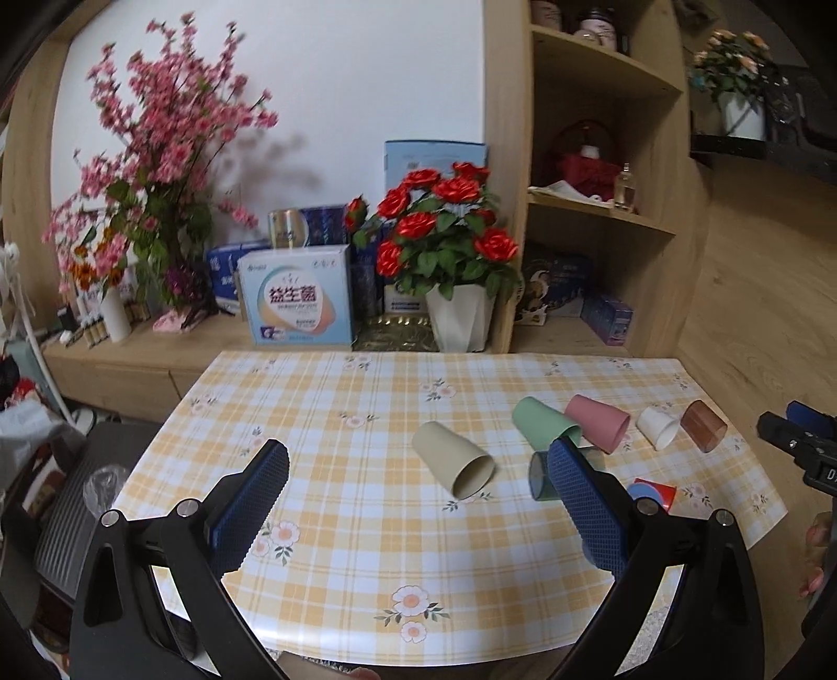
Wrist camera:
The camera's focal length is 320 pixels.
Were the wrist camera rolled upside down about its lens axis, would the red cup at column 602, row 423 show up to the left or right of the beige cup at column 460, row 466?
left
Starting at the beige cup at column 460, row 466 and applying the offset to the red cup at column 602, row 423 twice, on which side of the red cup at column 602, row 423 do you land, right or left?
right
